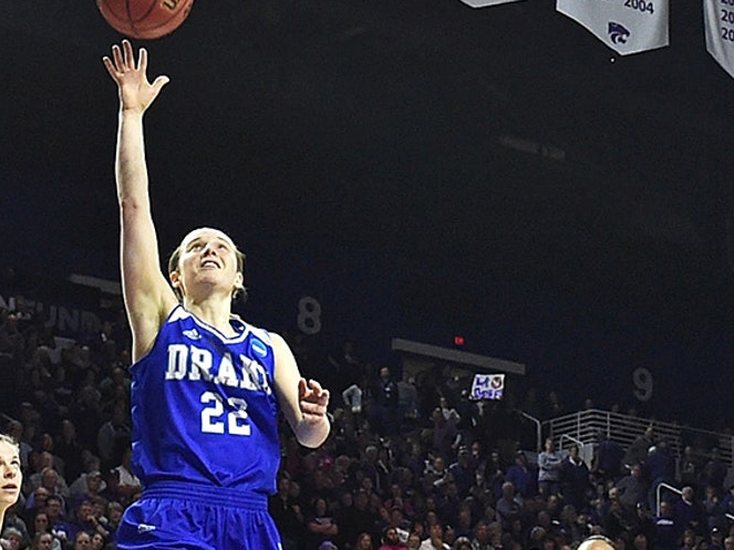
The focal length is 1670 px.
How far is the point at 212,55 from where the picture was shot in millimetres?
19857

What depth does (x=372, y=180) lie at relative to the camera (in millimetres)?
23746

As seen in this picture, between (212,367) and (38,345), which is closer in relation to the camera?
(212,367)

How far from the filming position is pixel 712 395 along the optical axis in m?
29.2

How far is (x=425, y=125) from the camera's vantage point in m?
21.7

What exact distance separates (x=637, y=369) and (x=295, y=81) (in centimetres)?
1030

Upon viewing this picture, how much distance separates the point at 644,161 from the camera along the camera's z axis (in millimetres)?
23667

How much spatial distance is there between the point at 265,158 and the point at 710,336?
10.5 meters

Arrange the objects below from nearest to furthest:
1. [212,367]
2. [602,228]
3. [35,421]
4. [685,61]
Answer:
[212,367]
[35,421]
[685,61]
[602,228]

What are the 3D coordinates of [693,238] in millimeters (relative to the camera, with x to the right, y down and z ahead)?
(5072, -567, 25895)

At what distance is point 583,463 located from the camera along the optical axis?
22.0m

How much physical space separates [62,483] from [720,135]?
11.5m

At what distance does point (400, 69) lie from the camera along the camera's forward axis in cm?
2097

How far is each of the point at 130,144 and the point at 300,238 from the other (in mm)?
20319

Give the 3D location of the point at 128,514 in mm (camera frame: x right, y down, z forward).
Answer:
(-679, 683, 4774)

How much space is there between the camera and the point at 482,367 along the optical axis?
26781 mm

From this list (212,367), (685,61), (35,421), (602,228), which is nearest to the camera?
(212,367)

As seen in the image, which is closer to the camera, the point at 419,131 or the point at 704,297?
the point at 419,131

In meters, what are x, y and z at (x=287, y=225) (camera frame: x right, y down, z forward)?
(-1.18, -0.74, 24.80)

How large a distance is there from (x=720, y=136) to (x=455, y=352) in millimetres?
6148

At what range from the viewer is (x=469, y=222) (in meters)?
25.1

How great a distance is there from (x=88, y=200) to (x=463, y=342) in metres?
6.82

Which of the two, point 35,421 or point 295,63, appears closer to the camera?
point 35,421
